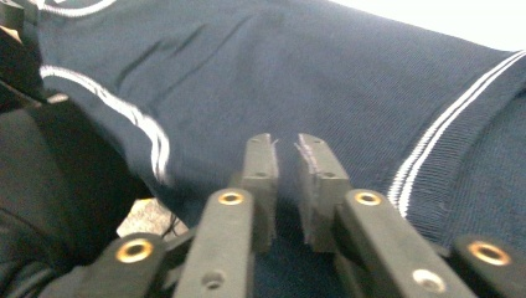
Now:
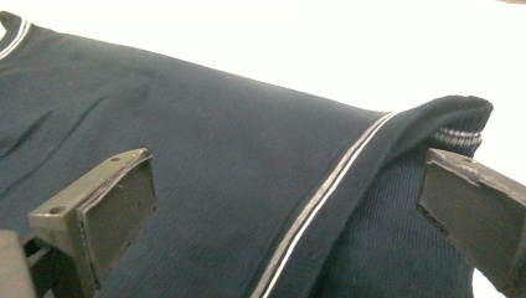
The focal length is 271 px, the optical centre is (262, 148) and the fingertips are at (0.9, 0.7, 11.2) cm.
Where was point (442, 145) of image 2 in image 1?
out of view
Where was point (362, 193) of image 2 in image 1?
[501, 104]
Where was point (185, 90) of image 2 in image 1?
[317, 18]
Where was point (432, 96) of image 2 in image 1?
out of view
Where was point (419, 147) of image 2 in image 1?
out of view
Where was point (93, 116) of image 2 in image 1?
[244, 29]
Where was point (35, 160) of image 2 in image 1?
[202, 57]
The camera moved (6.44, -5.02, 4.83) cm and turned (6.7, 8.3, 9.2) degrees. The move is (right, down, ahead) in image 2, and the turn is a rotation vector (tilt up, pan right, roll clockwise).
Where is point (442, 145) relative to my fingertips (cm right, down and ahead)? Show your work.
Match in image 1: out of view, so can't triangulate
Depth by eye ≈ 16.3 cm
Right of the camera = (x - centre x) · depth / focal length = (442 - 262) · 16.3 / 271 = 10.8 cm
Down from the camera = (y - centre y) · depth / focal length = (145 - 148) · 16.3 / 271 = -0.2 cm
From the fingertips = (right, down, depth) - fingertips = (10.8, -0.2, 16.3) - (0.9, 0.7, 11.2) = (9.9, -0.9, 5.1) cm
Would the fingertips close on that exact spot? no
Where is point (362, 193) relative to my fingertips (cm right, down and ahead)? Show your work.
Match in image 1: (501, 104)
Lens distortion: small
With the camera's turn undone = (501, 104) rotated by (-6.7, -8.3, -9.2) degrees = (429, 109)
Shift in y = 109 - 193 = -84 px
Pixels from centre = 109 - 148 = -39 px
Depth = (focal length · move down - pixels from centre · move ahead) / shift = (271 · (-5.02) - (-39) · 4.83) / (-84) = (-1360.42 - (-188.37)) / (-84) = -1172.05 / (-84) = 14.0 cm
Right of the camera = (x - centre x) · depth / focal length = (362 - 262) · 14.0 / 271 = 5.2 cm
Down from the camera = (y - centre y) · depth / focal length = (193 - 148) · 14.0 / 271 = 2.3 cm
From the fingertips = (right, down, depth) - fingertips = (5.2, 2.3, 14.0) - (0.9, 0.7, 11.2) = (4.3, 1.6, 2.8) cm
Would the fingertips close on that exact spot? no
